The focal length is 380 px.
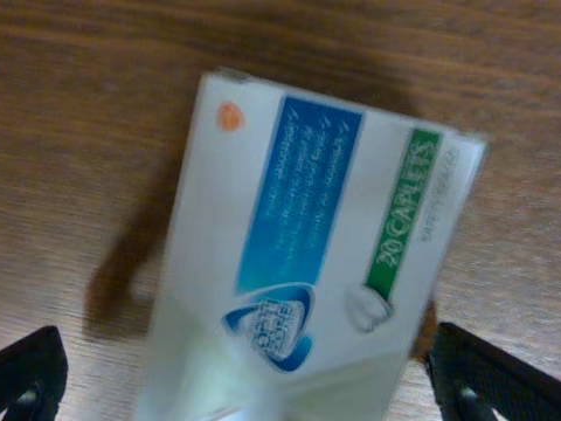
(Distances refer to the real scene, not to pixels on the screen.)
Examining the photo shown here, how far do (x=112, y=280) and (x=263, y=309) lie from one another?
5.1cm

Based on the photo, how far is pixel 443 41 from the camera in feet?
0.307

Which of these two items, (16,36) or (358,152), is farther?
(16,36)

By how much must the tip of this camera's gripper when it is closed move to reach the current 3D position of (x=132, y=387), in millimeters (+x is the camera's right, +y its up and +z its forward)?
(-35, -18, 13)

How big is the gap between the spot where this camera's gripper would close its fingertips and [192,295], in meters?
0.027

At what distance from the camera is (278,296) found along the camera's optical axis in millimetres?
75

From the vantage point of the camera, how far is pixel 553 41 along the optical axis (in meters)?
0.094

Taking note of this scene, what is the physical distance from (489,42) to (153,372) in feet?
0.356

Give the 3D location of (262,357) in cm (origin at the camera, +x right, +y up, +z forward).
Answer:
(-0.4, -3.0, 7.7)

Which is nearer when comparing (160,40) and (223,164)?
(223,164)

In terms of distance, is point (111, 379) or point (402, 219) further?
point (111, 379)

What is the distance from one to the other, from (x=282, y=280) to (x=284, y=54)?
0.181 ft

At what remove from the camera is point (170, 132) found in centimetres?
9.6

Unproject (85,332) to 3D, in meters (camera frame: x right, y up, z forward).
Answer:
(-0.056, -0.035, 0.105)

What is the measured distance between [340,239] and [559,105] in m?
0.067

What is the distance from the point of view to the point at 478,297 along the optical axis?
0.104 m

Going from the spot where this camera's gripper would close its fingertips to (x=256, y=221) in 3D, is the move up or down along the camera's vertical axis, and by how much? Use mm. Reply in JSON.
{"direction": "up", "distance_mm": 32}

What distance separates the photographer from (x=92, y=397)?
0.356 feet

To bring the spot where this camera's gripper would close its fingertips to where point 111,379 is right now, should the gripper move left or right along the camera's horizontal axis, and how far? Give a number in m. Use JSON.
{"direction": "left", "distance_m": 0.041}

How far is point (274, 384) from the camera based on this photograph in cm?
7.8

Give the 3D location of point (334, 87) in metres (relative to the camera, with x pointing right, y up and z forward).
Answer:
(0.013, 0.030, 0.095)

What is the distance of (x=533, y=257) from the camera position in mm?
102

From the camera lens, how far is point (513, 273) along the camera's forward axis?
0.103 m

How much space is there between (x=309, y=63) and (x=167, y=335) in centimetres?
7.1
